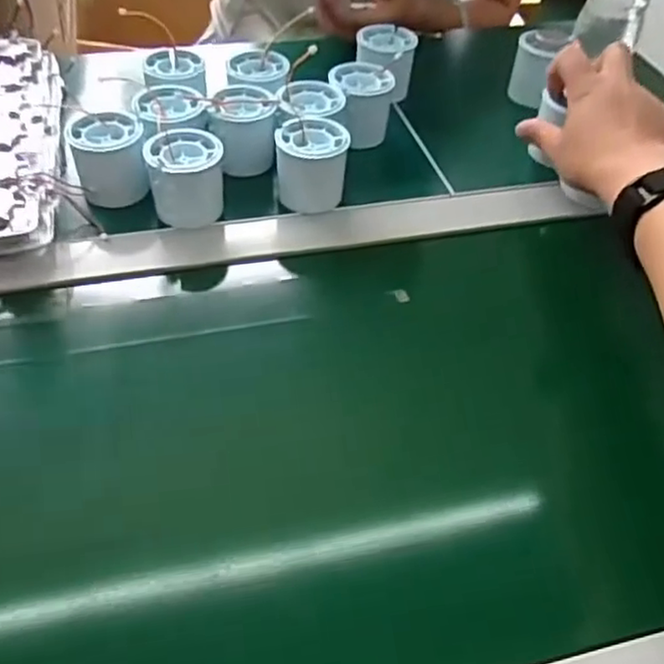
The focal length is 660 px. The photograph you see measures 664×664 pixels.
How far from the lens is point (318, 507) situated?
762 millimetres

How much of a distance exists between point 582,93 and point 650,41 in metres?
0.25

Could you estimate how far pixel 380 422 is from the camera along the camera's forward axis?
763mm

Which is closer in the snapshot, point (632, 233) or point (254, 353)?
point (632, 233)

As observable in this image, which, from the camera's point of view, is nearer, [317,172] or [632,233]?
[632,233]

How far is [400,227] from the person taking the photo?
58.0 cm

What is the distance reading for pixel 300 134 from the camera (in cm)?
50.2

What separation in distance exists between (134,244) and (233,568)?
17.19 inches

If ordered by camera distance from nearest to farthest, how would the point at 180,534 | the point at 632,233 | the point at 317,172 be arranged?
1. the point at 632,233
2. the point at 317,172
3. the point at 180,534

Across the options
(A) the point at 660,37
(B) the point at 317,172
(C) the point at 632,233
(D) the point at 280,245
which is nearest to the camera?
(C) the point at 632,233

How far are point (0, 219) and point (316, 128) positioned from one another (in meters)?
0.24

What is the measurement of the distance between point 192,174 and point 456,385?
397 mm

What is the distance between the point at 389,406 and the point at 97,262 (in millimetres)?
390

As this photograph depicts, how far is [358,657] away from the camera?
0.67 meters

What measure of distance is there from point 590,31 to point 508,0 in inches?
9.03

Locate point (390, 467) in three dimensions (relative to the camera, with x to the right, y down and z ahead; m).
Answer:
(0.068, 0.157, 0.755)

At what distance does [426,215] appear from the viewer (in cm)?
57.7

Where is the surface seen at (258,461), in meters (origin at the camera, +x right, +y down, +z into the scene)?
(-0.086, 0.152, 0.759)

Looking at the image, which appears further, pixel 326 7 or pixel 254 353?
pixel 254 353

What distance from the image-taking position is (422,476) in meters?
0.75

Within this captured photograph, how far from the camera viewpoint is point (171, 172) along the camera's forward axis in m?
0.46

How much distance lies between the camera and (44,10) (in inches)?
29.67

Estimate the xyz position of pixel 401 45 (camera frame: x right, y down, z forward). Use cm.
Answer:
(6.4, -26.6, 62.3)
